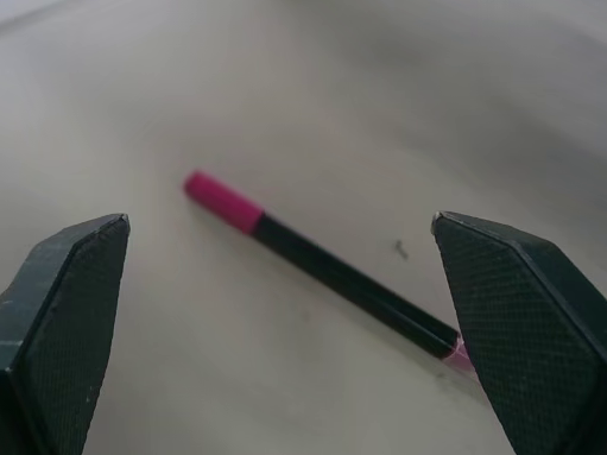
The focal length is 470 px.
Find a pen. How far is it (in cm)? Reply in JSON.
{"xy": [321, 266], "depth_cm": 16.6}
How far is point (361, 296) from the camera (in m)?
0.16
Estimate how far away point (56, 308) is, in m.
0.06
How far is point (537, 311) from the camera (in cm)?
6.6
